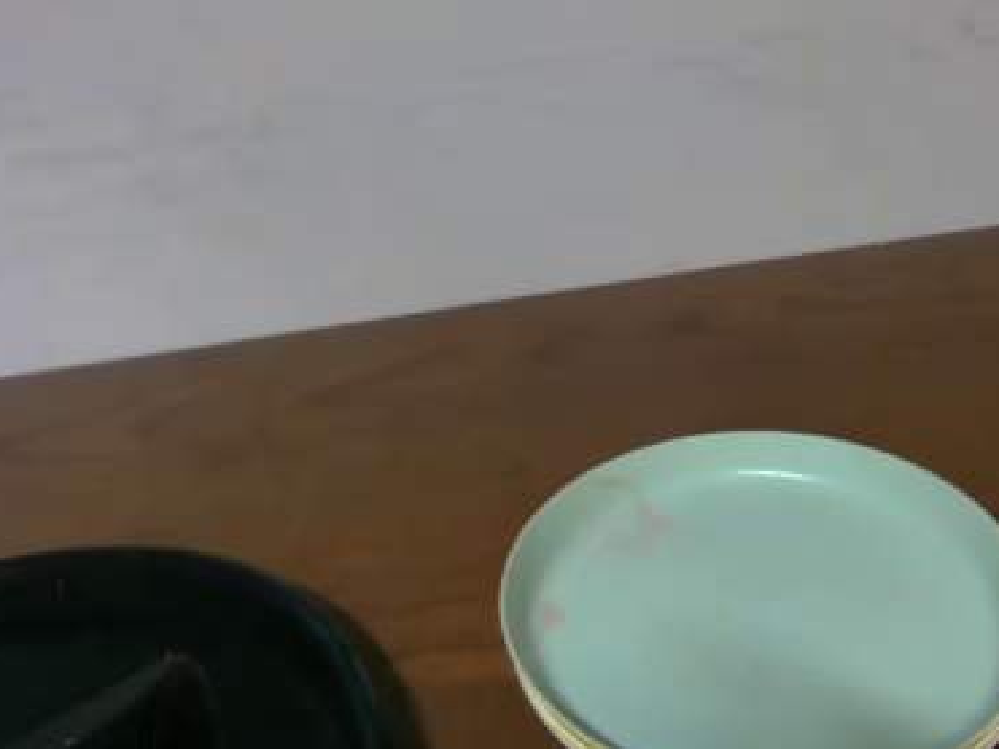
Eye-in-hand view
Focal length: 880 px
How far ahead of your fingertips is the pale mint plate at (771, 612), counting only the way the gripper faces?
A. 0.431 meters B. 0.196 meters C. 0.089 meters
B. 0.196 meters
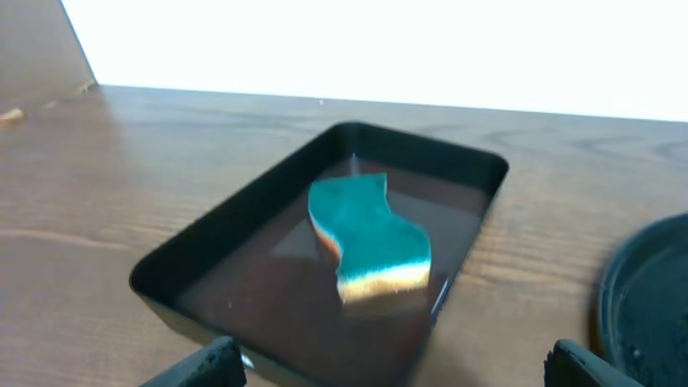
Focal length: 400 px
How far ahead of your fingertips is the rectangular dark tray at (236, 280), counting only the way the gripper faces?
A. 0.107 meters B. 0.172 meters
B. 0.172 meters
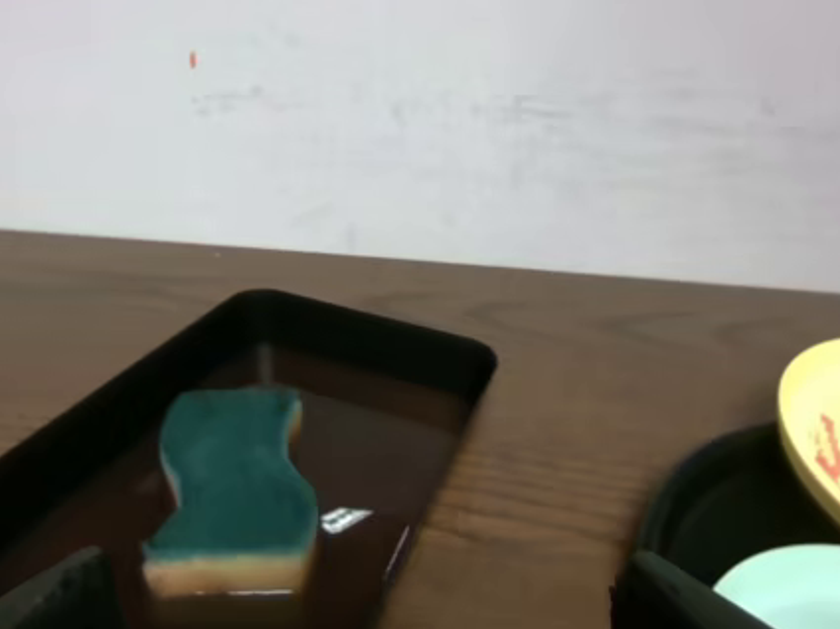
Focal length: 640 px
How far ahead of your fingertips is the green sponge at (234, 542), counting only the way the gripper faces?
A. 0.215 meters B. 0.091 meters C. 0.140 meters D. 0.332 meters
C. 0.140 meters
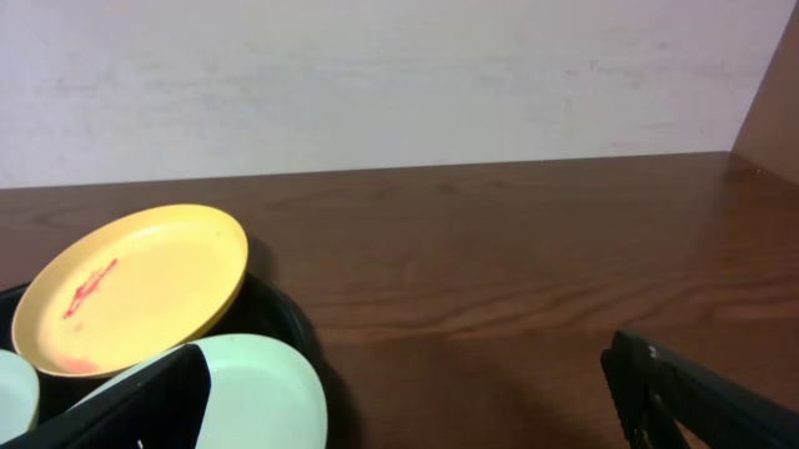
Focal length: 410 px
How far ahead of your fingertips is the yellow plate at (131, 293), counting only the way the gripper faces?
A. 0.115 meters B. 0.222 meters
B. 0.222 meters
